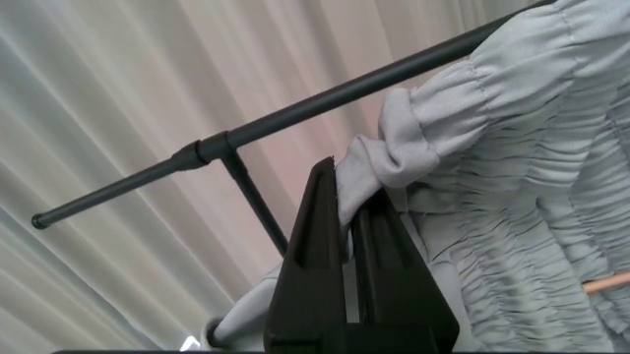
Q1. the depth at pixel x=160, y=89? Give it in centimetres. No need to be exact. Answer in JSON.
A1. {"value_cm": 110}

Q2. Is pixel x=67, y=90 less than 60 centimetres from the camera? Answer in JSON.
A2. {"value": false}

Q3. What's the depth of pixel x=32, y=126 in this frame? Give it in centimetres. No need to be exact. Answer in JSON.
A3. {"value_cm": 114}

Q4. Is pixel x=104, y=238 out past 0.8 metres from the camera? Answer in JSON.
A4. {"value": true}

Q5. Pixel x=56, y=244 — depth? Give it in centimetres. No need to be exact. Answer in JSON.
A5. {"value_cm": 137}

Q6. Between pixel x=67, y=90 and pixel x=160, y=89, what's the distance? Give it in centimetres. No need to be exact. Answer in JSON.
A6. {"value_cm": 33}

